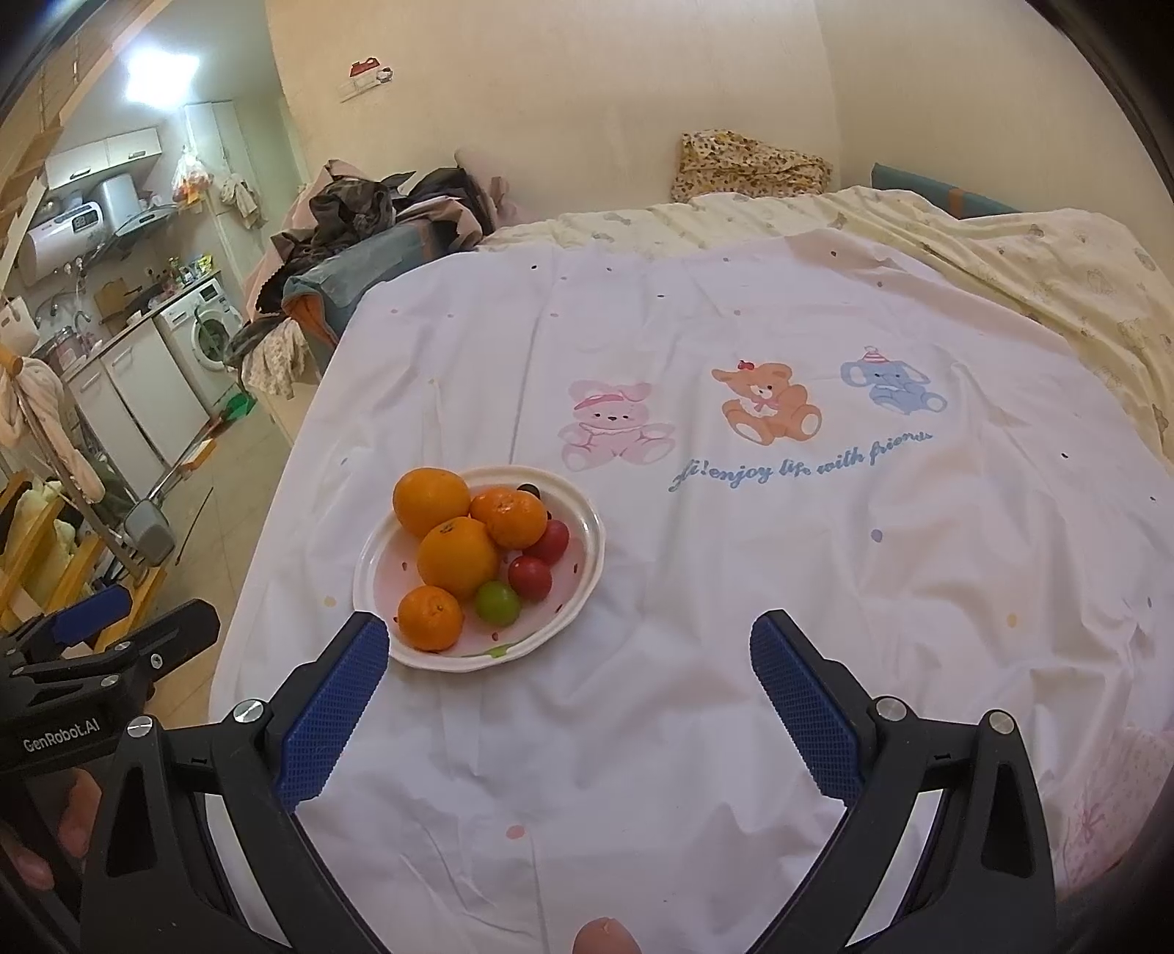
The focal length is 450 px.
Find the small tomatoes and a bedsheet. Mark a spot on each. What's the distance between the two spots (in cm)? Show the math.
Small tomatoes: at (529, 577), depth ≈ 31.0 cm
Bedsheet: at (734, 587), depth ≈ 28.5 cm
Offset across the image ≈ 13.9 cm
Depth offset = 31.0 − 28.5 = 2.5 cm
Total distance = √(offset across the image² + depth offset²) = √(13.9² + 2.5²) = 14.1 cm
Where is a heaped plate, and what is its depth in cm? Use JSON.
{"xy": [591, 547], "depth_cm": 32.6}
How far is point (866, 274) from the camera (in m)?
0.603
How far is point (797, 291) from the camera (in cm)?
59.2
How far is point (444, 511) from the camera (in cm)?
33.9
